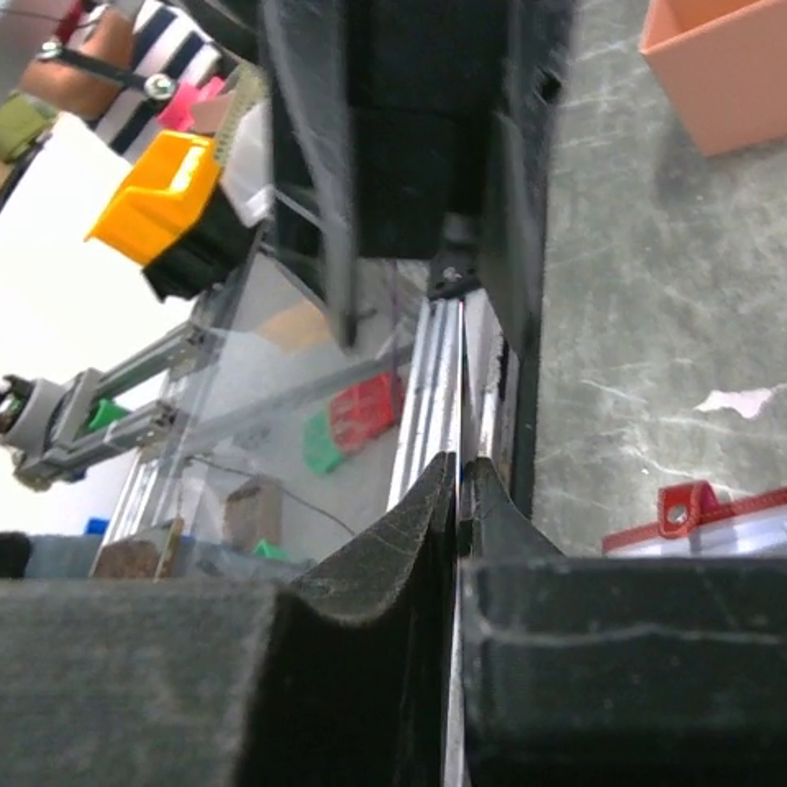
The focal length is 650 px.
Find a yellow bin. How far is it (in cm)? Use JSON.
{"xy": [161, 197], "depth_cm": 76.3}
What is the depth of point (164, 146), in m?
0.820
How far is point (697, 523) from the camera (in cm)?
29.9
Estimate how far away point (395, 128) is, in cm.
20.9
